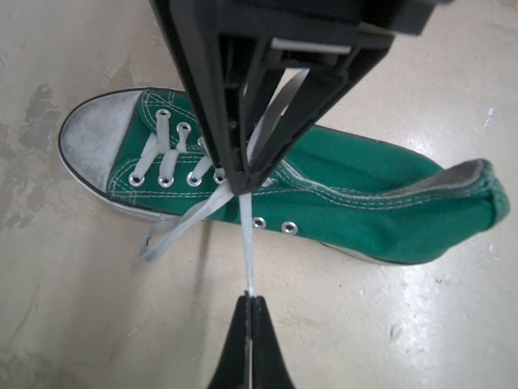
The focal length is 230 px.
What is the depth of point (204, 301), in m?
0.158
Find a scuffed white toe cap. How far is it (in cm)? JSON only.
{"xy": [94, 127], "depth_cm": 15.0}
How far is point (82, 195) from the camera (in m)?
0.188
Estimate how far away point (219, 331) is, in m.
0.153
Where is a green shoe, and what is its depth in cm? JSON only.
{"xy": [356, 193], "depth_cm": 11.7}
